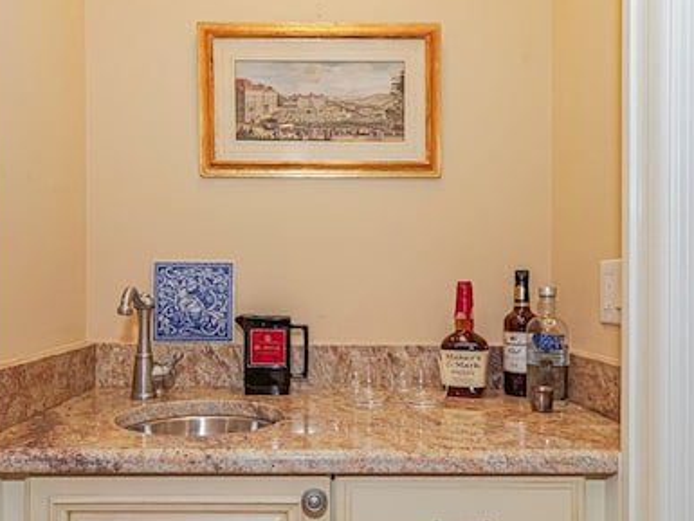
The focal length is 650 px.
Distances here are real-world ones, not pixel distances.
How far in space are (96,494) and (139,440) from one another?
4.1 inches

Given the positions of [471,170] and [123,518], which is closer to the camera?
[123,518]

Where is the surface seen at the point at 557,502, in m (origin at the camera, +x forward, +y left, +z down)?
(1.06, -0.34, 0.39)

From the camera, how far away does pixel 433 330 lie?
1.68m

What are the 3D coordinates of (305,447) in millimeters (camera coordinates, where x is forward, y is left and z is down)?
(1054, 68, 306)

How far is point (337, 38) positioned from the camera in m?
1.66

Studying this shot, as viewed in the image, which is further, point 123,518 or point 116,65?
point 116,65

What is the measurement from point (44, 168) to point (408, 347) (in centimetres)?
94

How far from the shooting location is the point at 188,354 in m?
1.63

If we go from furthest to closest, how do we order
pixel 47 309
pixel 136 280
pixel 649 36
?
pixel 136 280 > pixel 47 309 > pixel 649 36

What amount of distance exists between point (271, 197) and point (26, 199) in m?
0.58

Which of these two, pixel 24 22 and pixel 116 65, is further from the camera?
pixel 116 65

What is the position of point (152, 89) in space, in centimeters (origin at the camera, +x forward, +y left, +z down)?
(166, 49, -43)

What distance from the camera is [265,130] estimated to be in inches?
65.2

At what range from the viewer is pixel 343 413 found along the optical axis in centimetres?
134

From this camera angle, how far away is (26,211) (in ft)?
4.25

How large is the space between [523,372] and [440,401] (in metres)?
0.20

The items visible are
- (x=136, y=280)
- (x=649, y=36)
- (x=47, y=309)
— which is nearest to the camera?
(x=649, y=36)

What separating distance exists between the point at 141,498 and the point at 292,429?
0.28 metres

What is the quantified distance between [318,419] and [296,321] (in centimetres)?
42

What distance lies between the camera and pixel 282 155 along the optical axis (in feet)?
5.43

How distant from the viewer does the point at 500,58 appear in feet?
5.54

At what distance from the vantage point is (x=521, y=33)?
1.69 m
